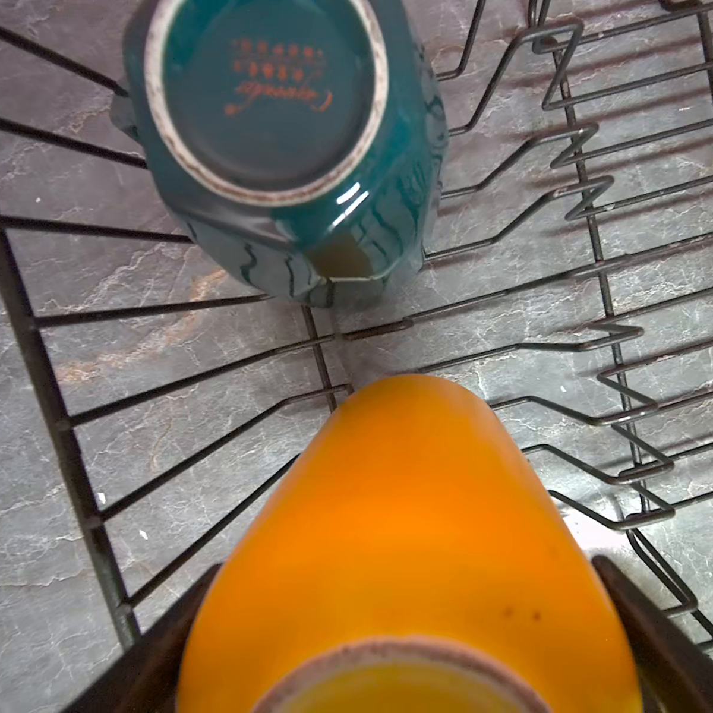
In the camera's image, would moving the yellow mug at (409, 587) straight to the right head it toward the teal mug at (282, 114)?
no

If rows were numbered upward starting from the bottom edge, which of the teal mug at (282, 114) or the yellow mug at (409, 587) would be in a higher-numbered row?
the teal mug

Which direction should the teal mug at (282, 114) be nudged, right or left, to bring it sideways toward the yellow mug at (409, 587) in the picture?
right

